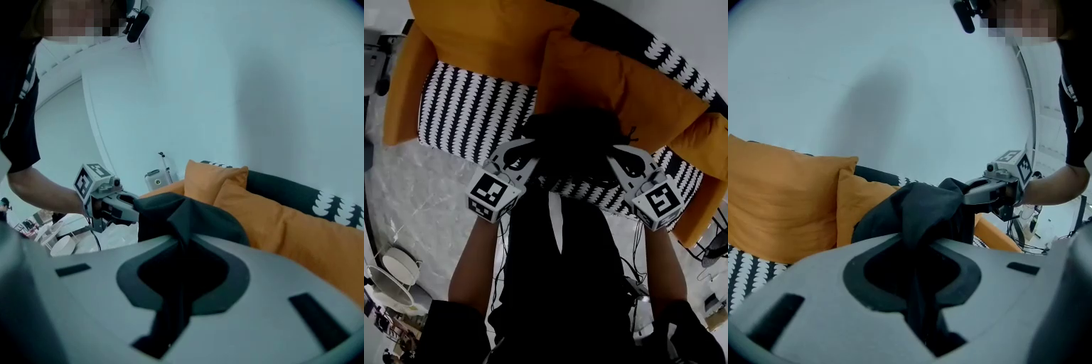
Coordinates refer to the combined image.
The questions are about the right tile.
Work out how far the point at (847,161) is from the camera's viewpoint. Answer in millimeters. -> 282 mm.
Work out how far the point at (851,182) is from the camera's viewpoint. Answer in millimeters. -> 250 mm.
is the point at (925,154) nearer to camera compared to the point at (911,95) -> Nope.
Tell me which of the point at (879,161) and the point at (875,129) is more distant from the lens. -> The point at (879,161).
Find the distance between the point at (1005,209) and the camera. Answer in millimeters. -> 208 mm.
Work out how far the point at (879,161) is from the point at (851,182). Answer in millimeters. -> 237 mm.
